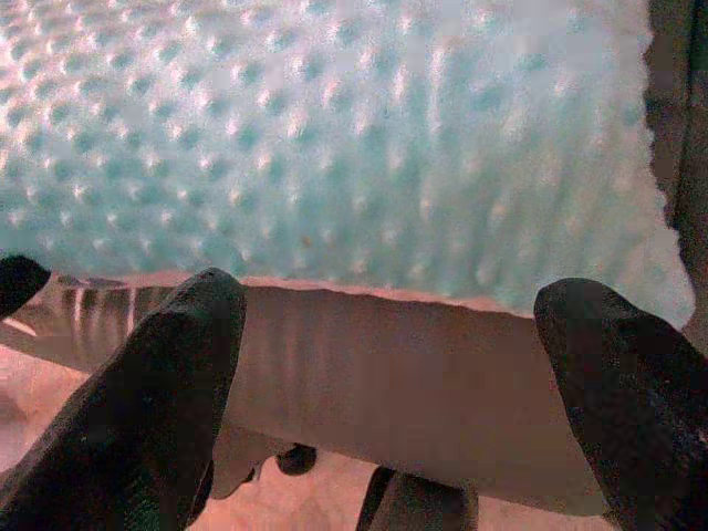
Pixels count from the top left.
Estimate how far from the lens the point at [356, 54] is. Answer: 116mm, roughly.
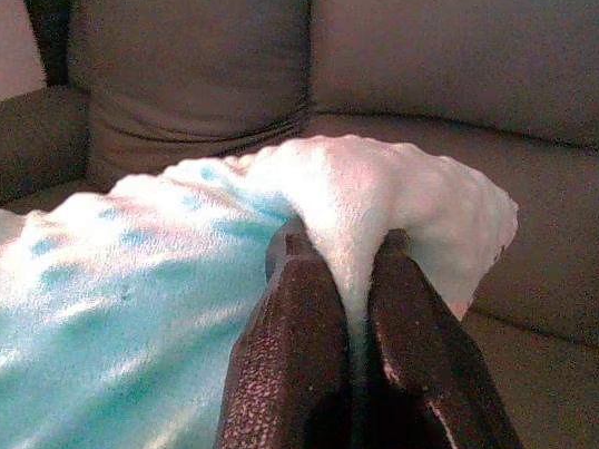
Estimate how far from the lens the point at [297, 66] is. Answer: 812mm, roughly.
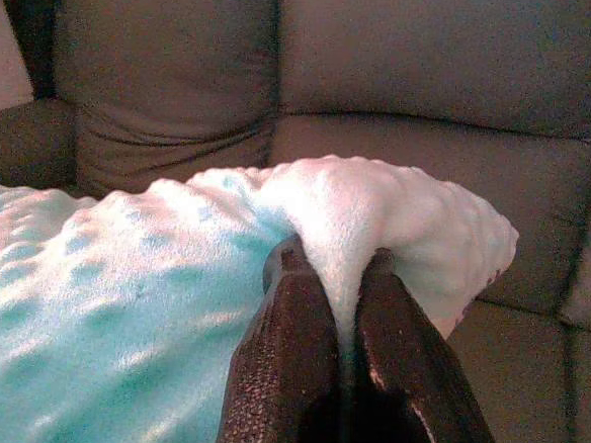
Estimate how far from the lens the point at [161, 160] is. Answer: 875mm, roughly.
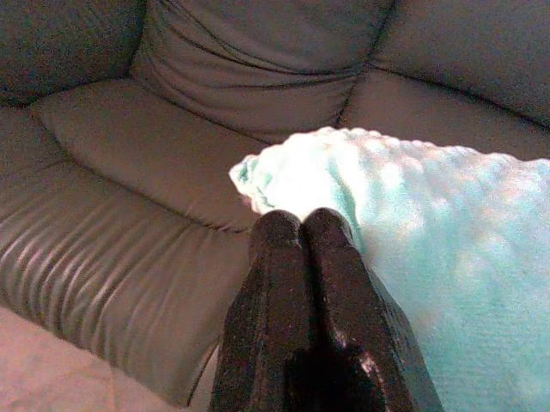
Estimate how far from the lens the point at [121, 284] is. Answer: 508mm, roughly.
